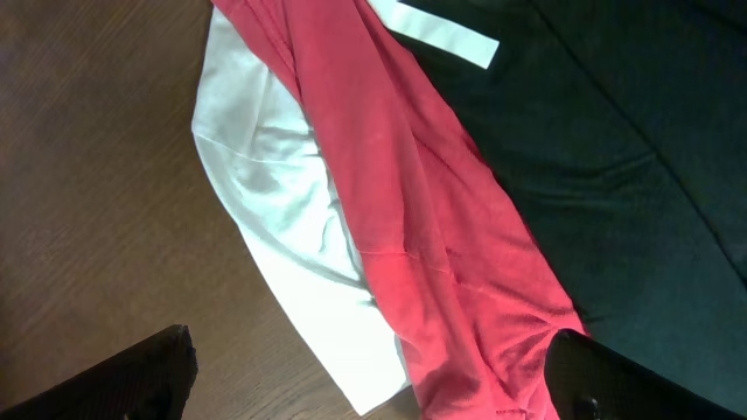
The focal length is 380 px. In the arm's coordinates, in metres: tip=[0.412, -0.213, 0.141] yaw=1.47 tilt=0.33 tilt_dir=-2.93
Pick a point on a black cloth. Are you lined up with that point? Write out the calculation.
Black cloth: at (600, 111)
Going straight down, the gripper lands at: (394, 242)
Error right in the picture ≈ 0.108 m
Error up in the picture ≈ 0.074 m
Picture right, in the arm's axes = (cos(yaw), sin(yaw)) = (cos(1.47), sin(1.47)) = (0.101, 0.995)
Picture up, in the arm's axes = (-sin(yaw), cos(yaw)) = (-0.995, 0.101)
Move = error right * picture right + error up * picture up = 0.108 * (0.101, 0.995) + 0.074 * (-0.995, 0.101) = (-0.063, 0.115) m
New position = tip + move = (0.412, -0.213) + (-0.063, 0.115) = (0.349, -0.098) m
Distance to move = sqrt((-0.063)^2 + 0.115^2) = 0.131 m
Lined up (within 0.02 m)? 0.131 >= 0.02, so no
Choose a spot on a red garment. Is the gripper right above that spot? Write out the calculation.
Red garment: at (473, 301)
Going straight down, the gripper lands at: (394, 242)
Error right in the picture ≈ 0.048 m
Error up in the picture ≈ -0.035 m
Picture right, in the arm's axes = (cos(yaw), sin(yaw)) = (cos(1.47), sin(1.47)) = (0.101, 0.995)
Picture up, in the arm's axes = (-sin(yaw), cos(yaw)) = (-0.995, 0.101)
Move = error right * picture right + error up * picture up = 0.048 * (0.101, 0.995) + (-0.035) * (-0.995, 0.101) = (0.040, 0.044) m
New position = tip + move = (0.412, -0.213) + (0.040, 0.044) = (0.452, -0.169) m
Distance to move = sqrt(0.040^2 + 0.044^2) = 0.059 m
Lined up (within 0.02 m)? 0.059 >= 0.02, so no
